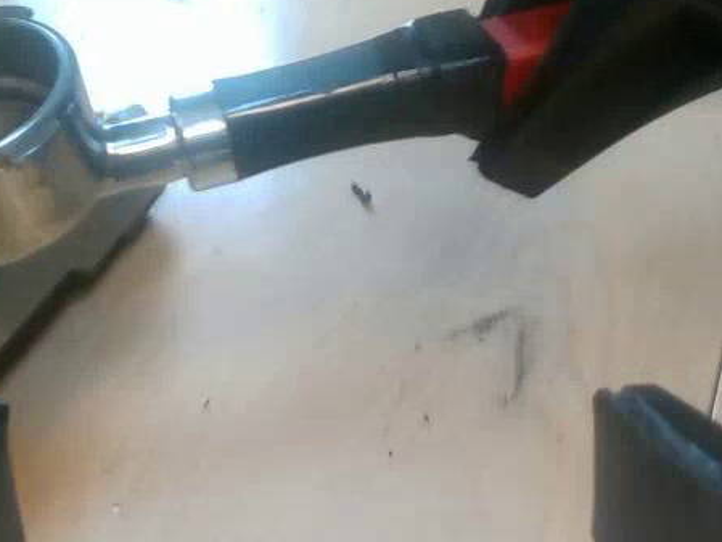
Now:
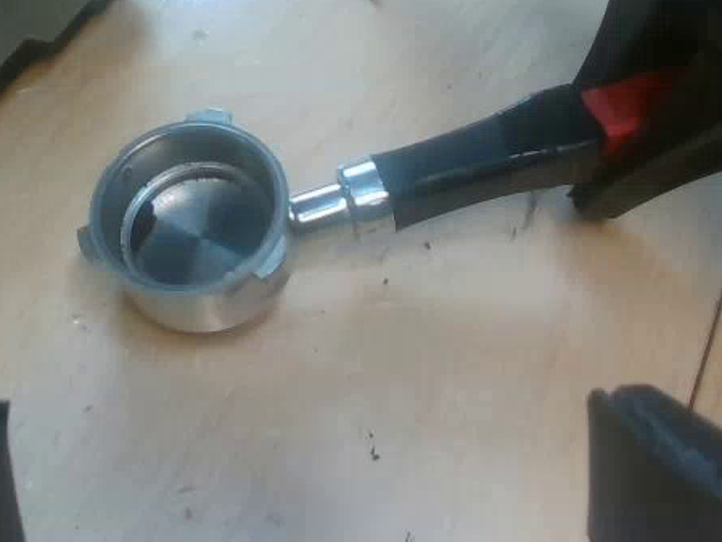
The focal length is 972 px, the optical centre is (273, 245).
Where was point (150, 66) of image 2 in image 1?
[176, 281]
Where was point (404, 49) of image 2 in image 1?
[397, 247]
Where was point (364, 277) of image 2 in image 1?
[370, 450]
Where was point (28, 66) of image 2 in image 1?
[73, 290]
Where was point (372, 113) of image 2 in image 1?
[371, 304]
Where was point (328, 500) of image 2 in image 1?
out of view
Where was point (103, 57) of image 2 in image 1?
[136, 276]
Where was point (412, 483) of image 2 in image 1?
out of view
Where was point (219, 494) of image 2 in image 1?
out of view
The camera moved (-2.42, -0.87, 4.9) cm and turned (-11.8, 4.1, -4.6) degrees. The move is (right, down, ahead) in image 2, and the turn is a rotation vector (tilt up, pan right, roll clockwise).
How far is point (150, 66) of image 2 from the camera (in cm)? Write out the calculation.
Same point in image 1: (176, 281)
Lens distortion: small
Without the rotation = (176, 281) rotated by (11.8, -4.1, 4.6) degrees = (109, 68)
Shift in x = 109 - 150 = -41 px
Pixels from centre = 109 - 273 = -164 px
Depth = (focal length * move right - pixels from centre * move ahead) / shift = (972 * (-2.42) - (-164) * 4.9) / (-41) = (-2352.24 - (-803.6)) / (-41) = -1548.64 / (-41) = 37.8 cm
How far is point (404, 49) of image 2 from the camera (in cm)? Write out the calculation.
Same point in image 1: (397, 247)
Lens distortion: small
Without the rotation = (397, 247) rotated by (11.8, -4.1, 4.6) degrees = (336, 52)
Shift in x = 336 - 404 = -68 px
Pixels from centre = 336 - 273 = 63 px
Depth = (focal length * move right - pixels from centre * move ahead) / shift = (972 * (-2.42) - 63 * 4.9) / (-68) = (-2352.24 - 308.7) / (-68) = -2660.94 / (-68) = 39.1 cm
